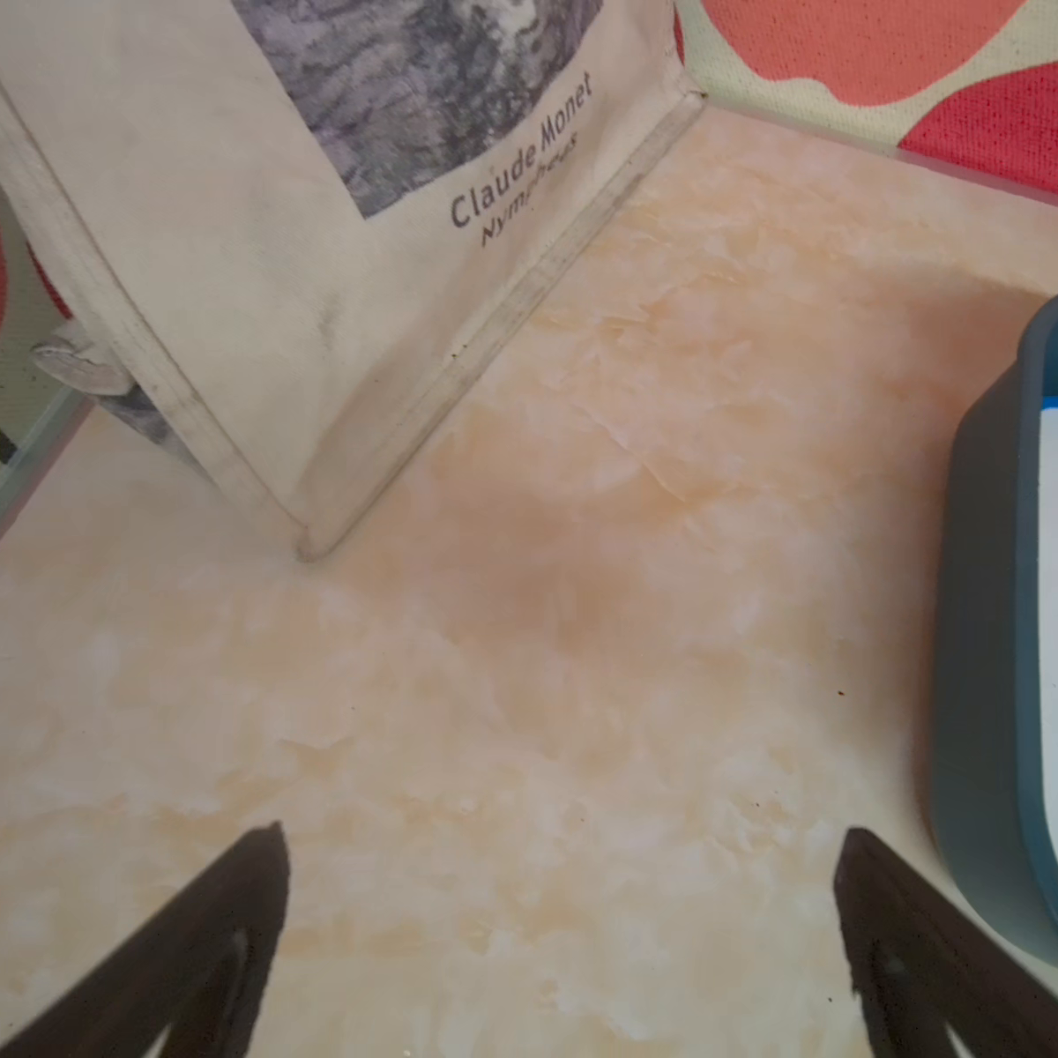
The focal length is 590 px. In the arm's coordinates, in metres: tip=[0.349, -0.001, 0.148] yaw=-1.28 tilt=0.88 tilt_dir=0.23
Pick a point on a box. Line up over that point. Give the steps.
Box: pixel (981, 641)
Going straight down, the gripper lands at: (536, 821)
Gap right in the picture ≈ 0.152 m
Gap up in the picture ≈ 0.054 m
Picture right, in the arm's axes = (cos(yaw), sin(yaw)) = (cos(-1.28), sin(-1.28)) = (0.287, -0.958)
Picture up, in the arm's axes = (-sin(yaw), cos(yaw)) = (0.958, 0.287)
Move = gap right * picture right + gap up * picture up = 0.152 * (0.287, -0.958) + 0.054 * (0.958, 0.287) = (0.095, -0.130) m
New position = tip + move = (0.349, -0.001) + (0.095, -0.130) = (0.444, -0.131) m
Length of the move = sqrt(0.095^2 + (-0.130)^2) = 0.161 m
Lined up already (within 0.02 m)? 0.161 >= 0.02, so no
